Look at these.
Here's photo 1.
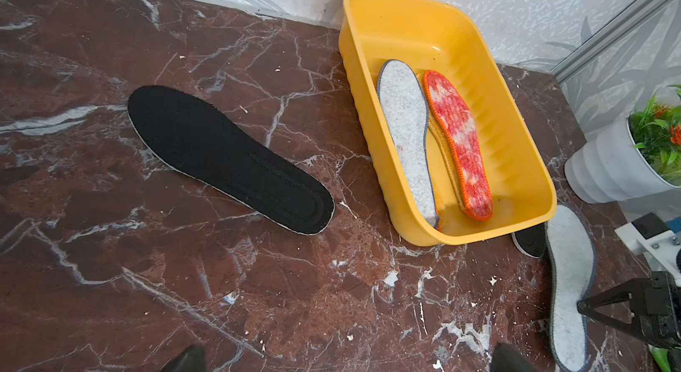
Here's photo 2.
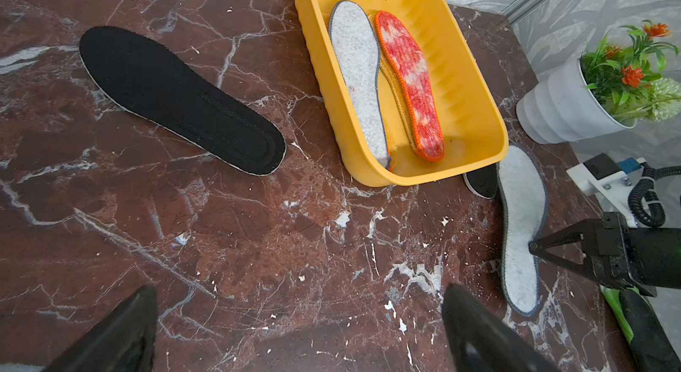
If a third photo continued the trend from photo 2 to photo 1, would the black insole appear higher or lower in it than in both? Lower.
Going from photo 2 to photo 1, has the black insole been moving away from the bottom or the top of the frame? The top.
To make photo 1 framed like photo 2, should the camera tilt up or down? Down.
